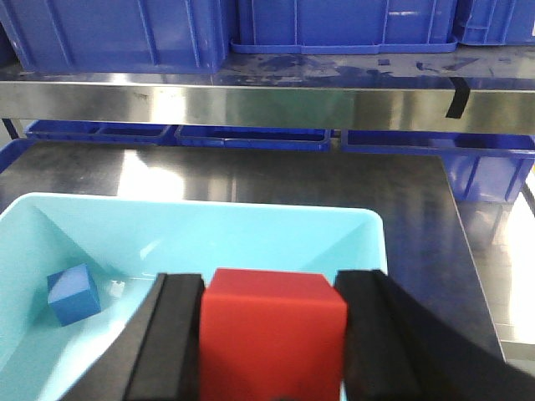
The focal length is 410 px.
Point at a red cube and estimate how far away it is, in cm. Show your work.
Location: (273, 325)
Edge pixels: (200, 335), (343, 335)
Size in pixels = 343 - 200 = 143 px
Real size ≈ 3.2 cm
Depth = focal length · real size / size in pixels = 410 · 3.2 / 143 = 9.2 cm
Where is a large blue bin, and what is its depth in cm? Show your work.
Location: (173, 37)
Edge pixels: (9, 36), (229, 36)
Size in pixels = 229 - 9 = 220 px
Real size ≈ 32.0 cm
Depth = focal length · real size / size in pixels = 410 · 32.0 / 220 = 59.6 cm
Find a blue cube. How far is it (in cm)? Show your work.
Location: (73, 296)
Edge pixels: (63, 271), (81, 319)
Size in pixels = √((81 - 63)² + (319 - 271)²) = 51 px
Real size ≈ 4.6 cm
Depth = focal length · real size / size in pixels = 410 · 4.6 / 51 = 37.0 cm
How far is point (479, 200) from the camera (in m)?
1.116
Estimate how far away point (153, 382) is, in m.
0.070
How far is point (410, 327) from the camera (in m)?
0.081
